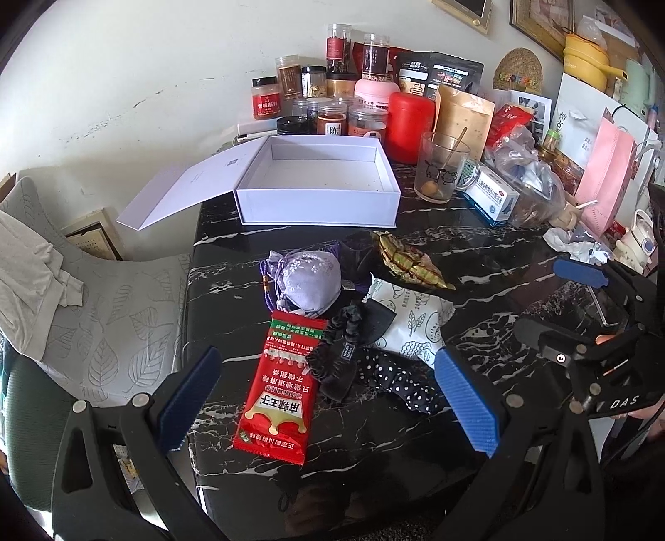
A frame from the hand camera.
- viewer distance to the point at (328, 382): 198 mm
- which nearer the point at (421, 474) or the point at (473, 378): the point at (473, 378)
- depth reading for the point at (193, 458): 157 mm
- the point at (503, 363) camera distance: 224 mm
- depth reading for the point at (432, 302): 219 mm
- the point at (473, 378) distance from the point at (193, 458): 233 mm
